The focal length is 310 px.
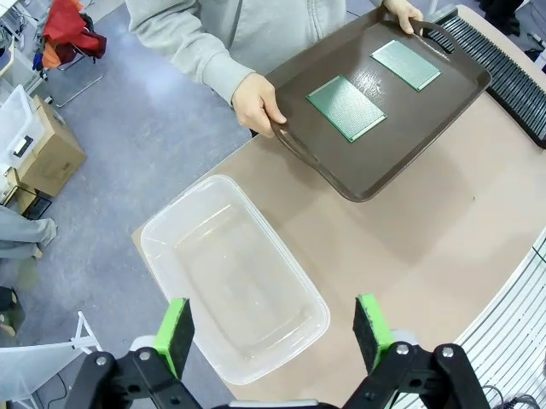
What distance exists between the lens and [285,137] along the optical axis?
47.7 centimetres

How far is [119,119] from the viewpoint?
5.971 feet

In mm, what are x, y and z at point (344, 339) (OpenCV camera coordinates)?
(128, 244, 522)

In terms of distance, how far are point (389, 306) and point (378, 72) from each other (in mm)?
428

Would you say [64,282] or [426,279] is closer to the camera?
[426,279]

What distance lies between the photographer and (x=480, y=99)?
2.010 ft

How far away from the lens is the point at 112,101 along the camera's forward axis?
6.177ft

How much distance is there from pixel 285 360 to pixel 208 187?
32.0 cm

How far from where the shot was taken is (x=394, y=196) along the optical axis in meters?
0.58

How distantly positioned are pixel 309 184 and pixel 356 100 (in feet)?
0.64

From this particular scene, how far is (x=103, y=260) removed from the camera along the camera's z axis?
5.107 feet

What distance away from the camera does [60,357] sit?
1.22 m

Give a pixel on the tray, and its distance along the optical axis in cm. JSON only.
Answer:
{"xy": [409, 127], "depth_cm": 44.7}

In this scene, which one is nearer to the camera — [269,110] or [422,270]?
[269,110]

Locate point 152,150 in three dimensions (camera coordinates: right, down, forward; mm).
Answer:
(-724, -337, 1705)

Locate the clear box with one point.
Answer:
(235, 281)

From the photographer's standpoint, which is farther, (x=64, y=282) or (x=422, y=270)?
(x=64, y=282)

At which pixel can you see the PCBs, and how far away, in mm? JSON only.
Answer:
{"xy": [345, 108], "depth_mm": 481}

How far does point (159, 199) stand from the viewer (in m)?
1.61

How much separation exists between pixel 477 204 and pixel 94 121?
2.23 metres
